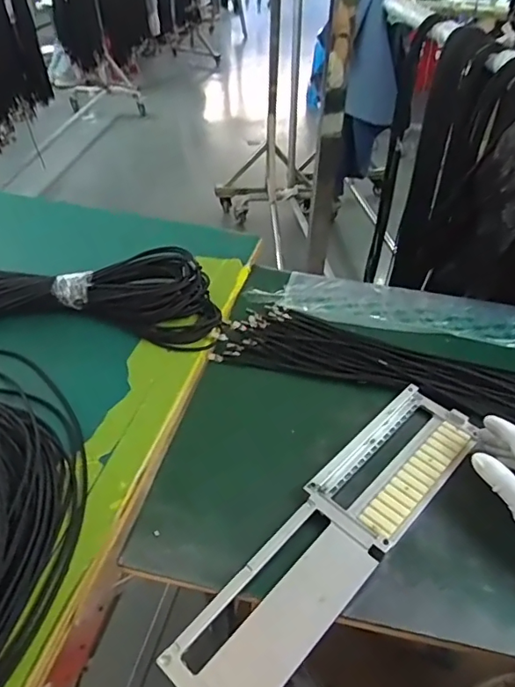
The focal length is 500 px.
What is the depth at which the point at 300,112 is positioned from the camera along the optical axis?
2.151 metres

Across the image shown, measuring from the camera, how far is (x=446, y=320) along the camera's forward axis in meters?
0.687

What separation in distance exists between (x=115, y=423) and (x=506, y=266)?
59.0 cm

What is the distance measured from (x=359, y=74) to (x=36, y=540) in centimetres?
135.2

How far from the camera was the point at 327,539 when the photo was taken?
0.456 metres

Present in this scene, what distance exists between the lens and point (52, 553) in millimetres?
436

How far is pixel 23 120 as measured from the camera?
2.461 metres

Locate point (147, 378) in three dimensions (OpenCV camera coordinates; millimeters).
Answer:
(-129, 43, 596)

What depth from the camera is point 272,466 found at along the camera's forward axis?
1.706 feet

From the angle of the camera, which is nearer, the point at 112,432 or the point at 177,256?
the point at 112,432

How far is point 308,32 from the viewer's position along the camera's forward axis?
200.8cm

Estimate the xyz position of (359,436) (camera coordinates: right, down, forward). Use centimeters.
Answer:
(11.3, 10.4, 54.8)

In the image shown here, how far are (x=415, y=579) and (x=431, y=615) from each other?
1.26 inches

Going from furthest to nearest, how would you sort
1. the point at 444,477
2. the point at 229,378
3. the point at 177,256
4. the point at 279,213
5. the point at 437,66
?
1. the point at 279,213
2. the point at 437,66
3. the point at 177,256
4. the point at 229,378
5. the point at 444,477

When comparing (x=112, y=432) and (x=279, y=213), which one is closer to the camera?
(x=112, y=432)

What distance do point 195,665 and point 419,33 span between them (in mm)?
1215

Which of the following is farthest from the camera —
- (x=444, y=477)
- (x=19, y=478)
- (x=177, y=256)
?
(x=177, y=256)

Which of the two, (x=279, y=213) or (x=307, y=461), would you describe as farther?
(x=279, y=213)

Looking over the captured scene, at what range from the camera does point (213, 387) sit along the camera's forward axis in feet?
1.968

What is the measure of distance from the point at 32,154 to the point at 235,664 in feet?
8.865

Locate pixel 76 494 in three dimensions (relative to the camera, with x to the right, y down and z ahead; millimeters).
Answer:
(-173, 146, 482)

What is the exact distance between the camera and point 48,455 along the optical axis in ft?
1.639

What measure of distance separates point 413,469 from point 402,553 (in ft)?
0.311
